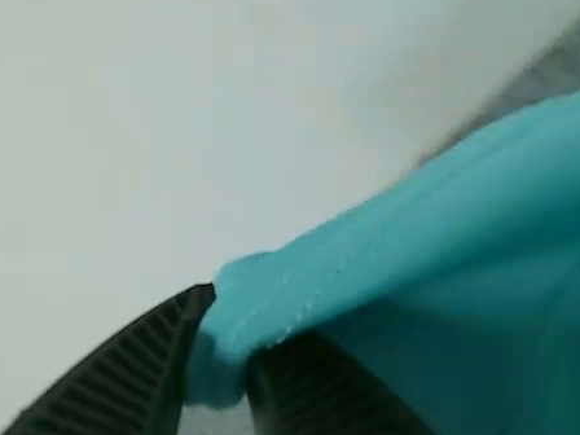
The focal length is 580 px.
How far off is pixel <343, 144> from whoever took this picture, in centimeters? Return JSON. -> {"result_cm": 36.6}
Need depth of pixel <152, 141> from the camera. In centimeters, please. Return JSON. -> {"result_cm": 32.9}
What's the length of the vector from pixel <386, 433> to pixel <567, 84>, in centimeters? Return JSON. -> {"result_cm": 30.5}
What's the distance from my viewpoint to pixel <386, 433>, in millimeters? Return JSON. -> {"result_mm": 87}
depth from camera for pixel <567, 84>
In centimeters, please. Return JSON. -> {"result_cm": 33.7}
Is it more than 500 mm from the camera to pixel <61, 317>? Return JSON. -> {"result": false}
